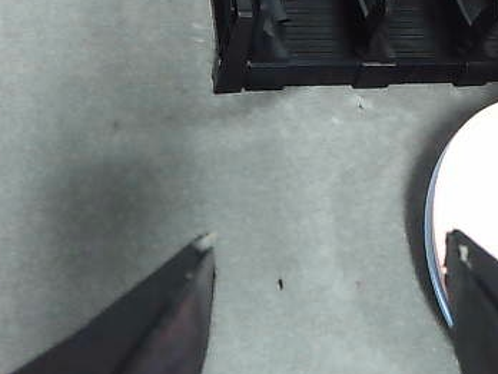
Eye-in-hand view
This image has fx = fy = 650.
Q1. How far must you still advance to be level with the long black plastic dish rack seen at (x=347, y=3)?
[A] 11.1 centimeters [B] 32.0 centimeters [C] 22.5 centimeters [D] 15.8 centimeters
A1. B

